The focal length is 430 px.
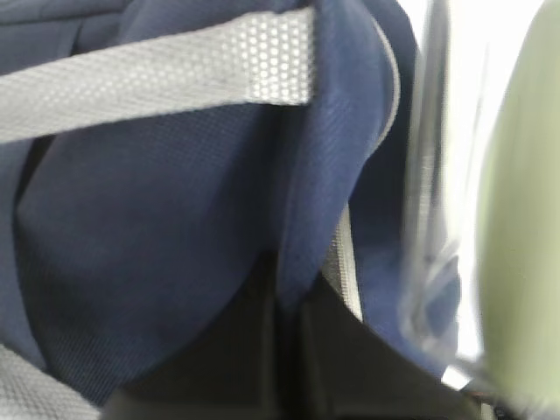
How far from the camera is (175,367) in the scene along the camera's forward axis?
2.50 inches

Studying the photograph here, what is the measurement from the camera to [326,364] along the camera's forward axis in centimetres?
6.7

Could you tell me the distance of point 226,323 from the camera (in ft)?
0.263

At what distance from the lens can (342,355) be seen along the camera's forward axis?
0.070 m

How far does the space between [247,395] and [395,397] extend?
0.063 feet

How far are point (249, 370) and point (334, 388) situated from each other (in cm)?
1.3

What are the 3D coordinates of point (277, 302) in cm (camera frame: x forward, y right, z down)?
(9.4, 0.0, 2.3)

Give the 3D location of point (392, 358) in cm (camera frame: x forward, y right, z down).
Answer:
(7.0, 1.8, 2.6)

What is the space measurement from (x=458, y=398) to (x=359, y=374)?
0.044 ft

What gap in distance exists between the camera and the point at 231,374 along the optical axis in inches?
2.43

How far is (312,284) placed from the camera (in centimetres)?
9.7

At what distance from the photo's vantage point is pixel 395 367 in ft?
0.218

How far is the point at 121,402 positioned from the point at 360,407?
0.095ft

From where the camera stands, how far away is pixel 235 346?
71 millimetres
